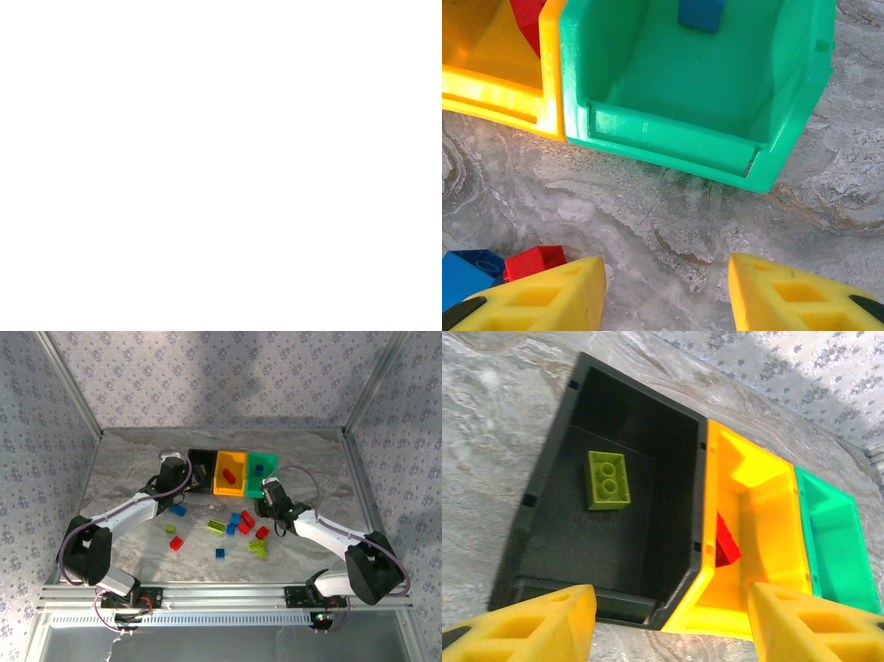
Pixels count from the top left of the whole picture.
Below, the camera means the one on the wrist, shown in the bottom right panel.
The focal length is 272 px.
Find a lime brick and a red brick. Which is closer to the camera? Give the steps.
Lime brick: at (606, 480), depth: about 23.5 cm
Red brick: at (725, 548), depth: about 26.3 cm
Compare the depths: 23.5 < 26.3
Closer to the camera: lime brick
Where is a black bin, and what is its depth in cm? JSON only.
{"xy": [656, 503], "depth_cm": 26.6}
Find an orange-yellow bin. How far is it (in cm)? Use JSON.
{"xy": [773, 531], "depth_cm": 28.3}
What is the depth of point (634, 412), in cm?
23.8
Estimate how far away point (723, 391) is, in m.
0.42
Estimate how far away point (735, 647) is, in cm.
27.2
